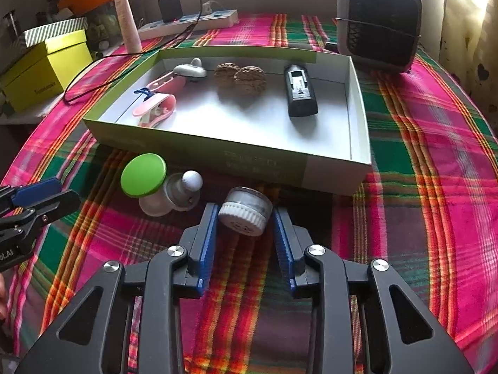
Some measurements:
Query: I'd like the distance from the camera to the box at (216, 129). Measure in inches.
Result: about 7.3 in
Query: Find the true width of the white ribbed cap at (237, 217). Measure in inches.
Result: about 1.0 in
